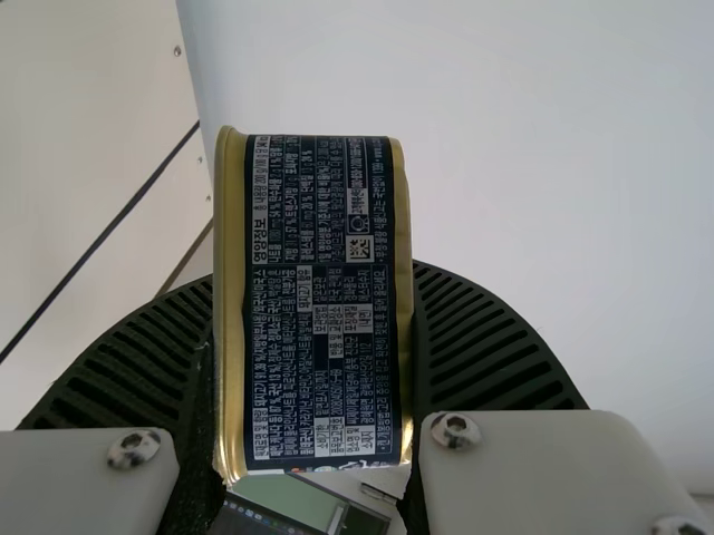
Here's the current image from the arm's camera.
the can seen at 324,301 camera distance (inches) ... 4.0
the spot at 415,163 camera distance (inches) ... 27.2
the spot at 474,196 camera distance (inches) ... 27.8
the spot at 137,275 camera distance (inches) ... 31.5
the spot at 268,187 camera distance (inches) ... 4.0
the spot at 601,49 camera distance (inches) ... 20.2
the spot at 368,101 depth (inches) ... 25.1
the spot at 597,87 camera distance (inches) ... 21.3
